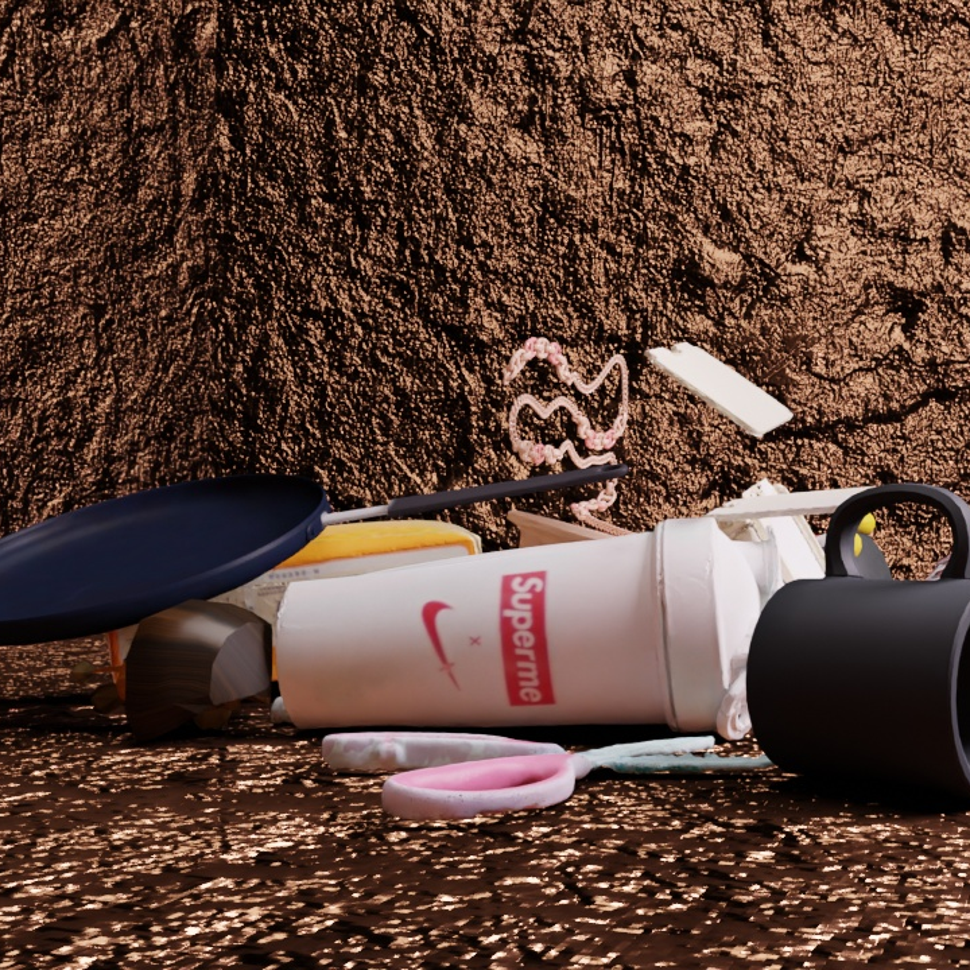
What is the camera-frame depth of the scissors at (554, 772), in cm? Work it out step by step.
Opposite edges: (325, 763), (774, 763)
True size across the line of sight ≈ 16.3 cm
Size in the image = 774 − 325 = 449 px
Focal length ≈ 1240 px
Depth = focal length × true size / size in the image = 1240 × 16.3 / 449 = 45.0 cm
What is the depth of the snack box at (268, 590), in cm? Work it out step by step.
Opposite edges: (106, 670), (470, 532)
True size across the line of sight ≈ 22.7 cm
Size in the image = √((470 − 106)² + (670 − 532)²) = 389 px
Depth = focal length × true size / size in the image = 1240 × 22.7 / 389 = 72.4 cm
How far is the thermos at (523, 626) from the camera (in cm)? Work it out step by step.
Opposite edges: (277, 619), (756, 623)
True size across the line of sight ≈ 21.4 cm
Size in the image = √((756 − 277)² + (623 − 619)²) = 479 px
Depth = focal length × true size / size in the image = 1240 × 21.4 / 479 = 55.4 cm
